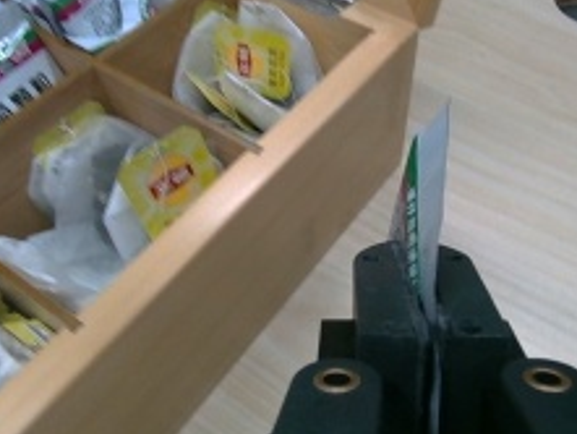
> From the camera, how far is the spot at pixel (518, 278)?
Depth: 0.223 m.
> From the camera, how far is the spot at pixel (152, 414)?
Depth: 0.176 m.
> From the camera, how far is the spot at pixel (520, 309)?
Depth: 0.215 m.
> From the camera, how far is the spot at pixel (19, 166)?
Depth: 0.195 m.
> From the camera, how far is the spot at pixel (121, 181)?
Depth: 0.166 m.
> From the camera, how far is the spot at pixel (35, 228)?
Depth: 0.210 m.
